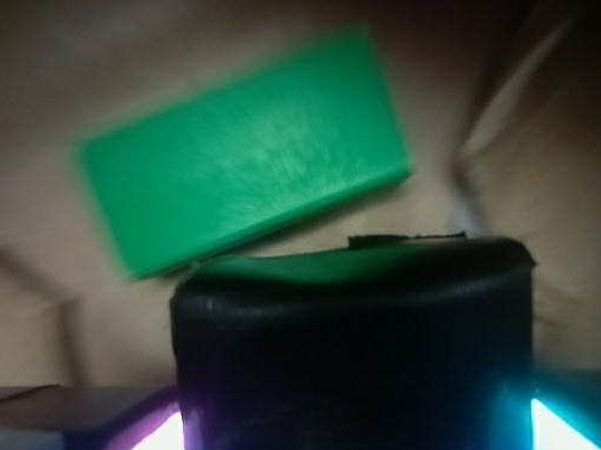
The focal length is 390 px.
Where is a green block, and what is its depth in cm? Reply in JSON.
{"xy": [278, 146], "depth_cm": 7.3}
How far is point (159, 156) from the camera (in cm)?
7.2
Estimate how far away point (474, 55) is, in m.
0.085
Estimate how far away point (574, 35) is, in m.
0.084
